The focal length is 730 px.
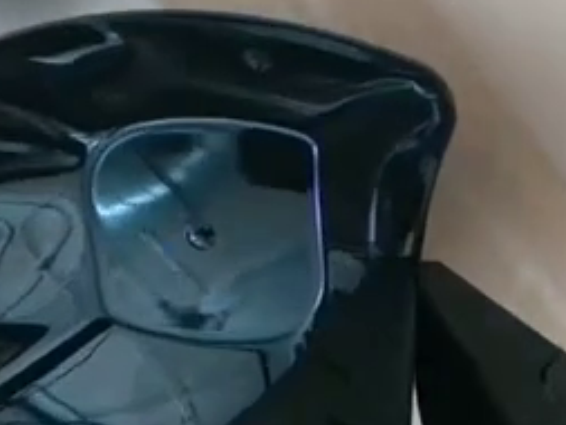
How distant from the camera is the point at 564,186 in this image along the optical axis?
115 mm

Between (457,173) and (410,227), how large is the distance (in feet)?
0.081

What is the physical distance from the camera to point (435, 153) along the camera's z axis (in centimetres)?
9.7

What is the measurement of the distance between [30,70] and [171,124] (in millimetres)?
20

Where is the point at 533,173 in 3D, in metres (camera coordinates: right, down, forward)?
(0.041, -0.006, 0.116)

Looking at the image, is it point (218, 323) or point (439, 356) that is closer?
point (439, 356)

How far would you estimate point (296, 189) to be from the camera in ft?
0.330

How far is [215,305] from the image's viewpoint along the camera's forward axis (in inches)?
4.22

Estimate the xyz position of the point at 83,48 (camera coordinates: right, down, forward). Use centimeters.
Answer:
(-2.6, -2.2, 9.9)

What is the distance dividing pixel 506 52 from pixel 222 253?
0.175 feet

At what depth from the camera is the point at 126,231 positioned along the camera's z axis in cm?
10.7

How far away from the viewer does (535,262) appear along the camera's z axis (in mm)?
122

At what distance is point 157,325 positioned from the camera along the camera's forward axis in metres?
0.110

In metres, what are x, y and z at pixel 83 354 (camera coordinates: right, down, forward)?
(-0.029, 0.021, 0.112)

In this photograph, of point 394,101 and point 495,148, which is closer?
point 394,101

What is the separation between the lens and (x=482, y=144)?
11.7 centimetres

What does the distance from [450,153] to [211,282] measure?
0.045m

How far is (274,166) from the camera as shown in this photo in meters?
0.100

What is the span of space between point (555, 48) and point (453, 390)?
0.057 metres

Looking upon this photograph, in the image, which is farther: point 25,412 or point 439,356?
point 25,412

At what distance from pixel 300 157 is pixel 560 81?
4.4 cm
